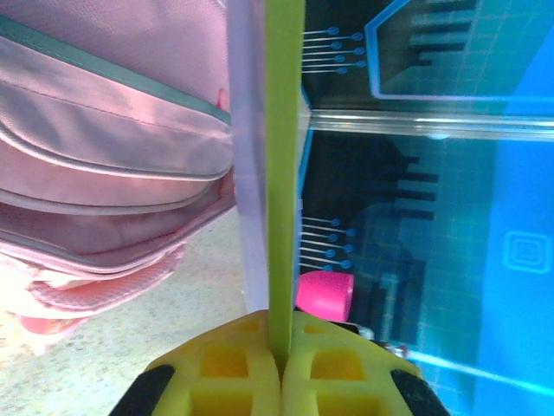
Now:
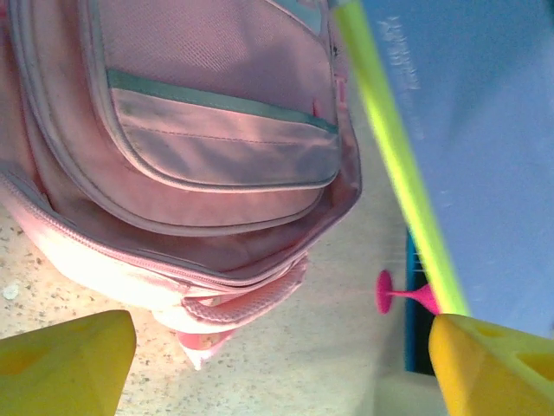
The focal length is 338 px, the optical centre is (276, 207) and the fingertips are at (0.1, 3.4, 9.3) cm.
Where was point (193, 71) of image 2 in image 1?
[87, 30]
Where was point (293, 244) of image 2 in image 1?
[172, 232]
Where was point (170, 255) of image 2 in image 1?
[22, 234]
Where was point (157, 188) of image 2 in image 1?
[15, 156]
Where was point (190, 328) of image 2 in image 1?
[35, 312]
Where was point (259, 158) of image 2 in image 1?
[150, 142]
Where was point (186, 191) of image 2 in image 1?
[53, 164]
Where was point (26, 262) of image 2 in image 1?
out of view
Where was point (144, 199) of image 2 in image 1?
out of view
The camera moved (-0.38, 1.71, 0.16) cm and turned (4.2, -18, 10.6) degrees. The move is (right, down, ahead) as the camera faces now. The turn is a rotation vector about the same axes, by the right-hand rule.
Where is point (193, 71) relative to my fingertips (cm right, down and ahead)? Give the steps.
Same point in image 1: (87, 30)
Lens distortion: small
Without the rotation = (87, 30) rotated by (-4.2, 18, -10.6) degrees = (190, 102)
Shift in y = 102 - 71 = 31 px
Pixels from centre = 102 - 207 = -105 px
Depth = (focal length × move down - pixels from centre × move ahead) / shift = (338 × 1.71 - (-105) × 0.16) / 31 = (577.98 - (-16.8)) / 31 = 594.78 / 31 = 19.2 cm
Right of the camera = (x - centre x) × depth / focal length = (193 - 276) × 19.2 / 338 = -4.7 cm
Down from the camera = (y - centre y) × depth / focal length = (71 - 207) × 19.2 / 338 = -7.7 cm
Offset = (right, down, depth) - fingertips = (-4.7, -7.7, 19.2) - (0.1, 3.4, 9.3) = (-4.8, -11.1, 9.9) cm
Between the fingers? no
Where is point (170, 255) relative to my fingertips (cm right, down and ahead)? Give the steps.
Same point in image 1: (22, 234)
Lens distortion: small
Without the rotation = (22, 234) rotated by (-4.2, 18, -10.6) degrees = (167, 284)
Shift in y = 284 - 255 = 29 px
Pixels from centre = 284 - 207 = 77 px
Depth = (focal length × move down - pixels from centre × move ahead) / shift = (338 × 1.71 - 77 × 0.16) / 29 = (577.98 - 12.32) / 29 = 565.66 / 29 = 19.5 cm
Right of the camera = (x - centre x) × depth / focal length = (170 - 276) × 19.5 / 338 = -6.1 cm
Down from the camera = (y - centre y) × depth / focal length = (255 - 207) × 19.5 / 338 = 2.8 cm
Offset = (right, down, depth) - fingertips = (-6.1, 2.8, 19.5) - (0.1, 3.4, 9.3) = (-6.2, -0.6, 10.2) cm
Between the fingers? no
